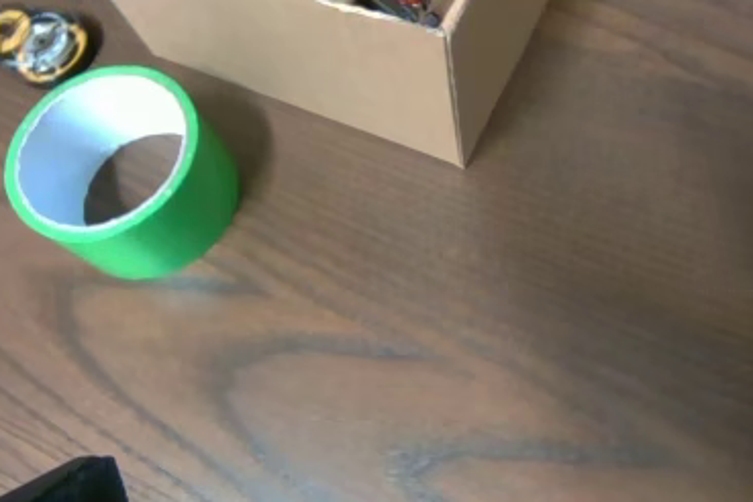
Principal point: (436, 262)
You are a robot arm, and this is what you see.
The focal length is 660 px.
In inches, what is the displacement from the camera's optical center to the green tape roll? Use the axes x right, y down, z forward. (-6.1, -3.0, 12.7)
